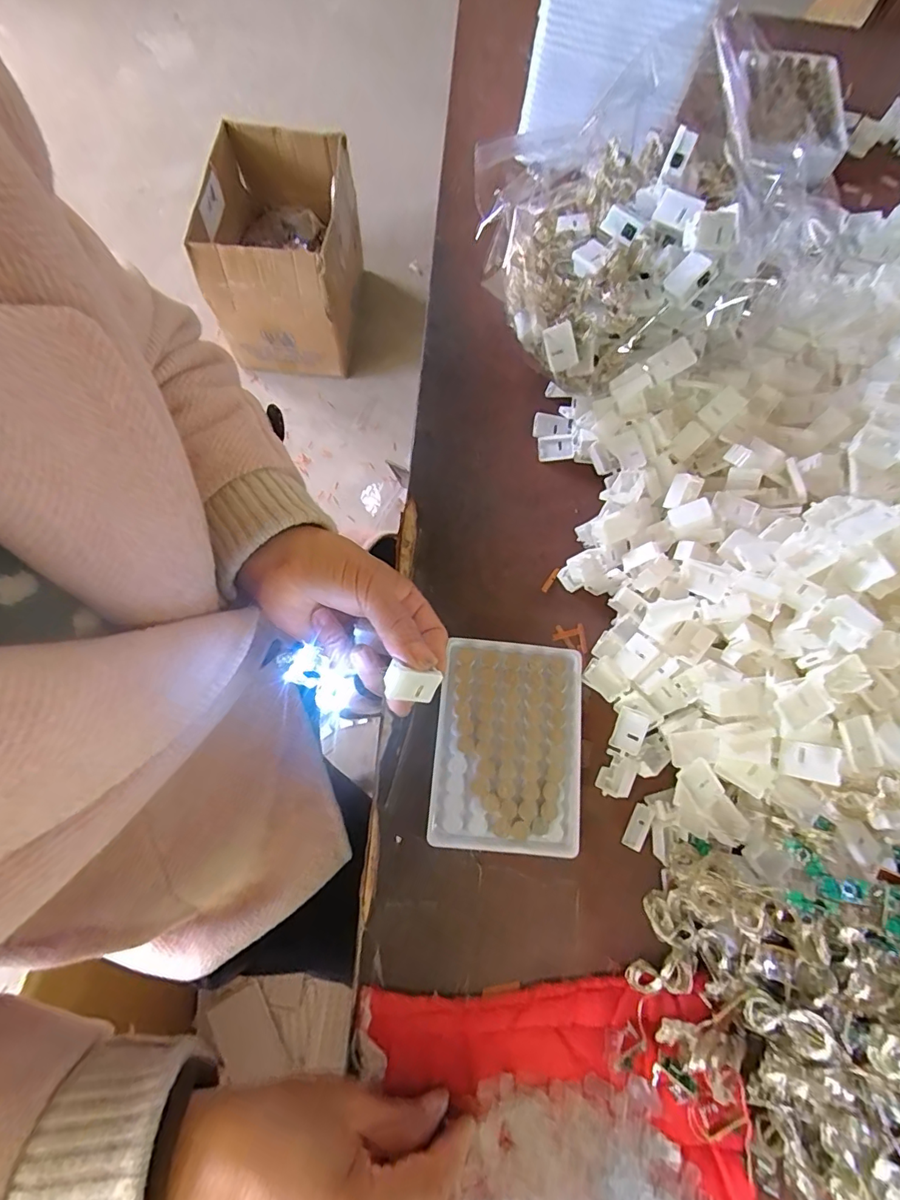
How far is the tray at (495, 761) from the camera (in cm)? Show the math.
Opposite edges: (503, 642), (503, 853)
Real size ≈ 13.9 cm
Size in pixels = 853 − 642 = 211 px
Focal length ≈ 490 px
Depth = focal length × real size / size in pixels = 490 × 13.9 / 211 = 32.3 cm
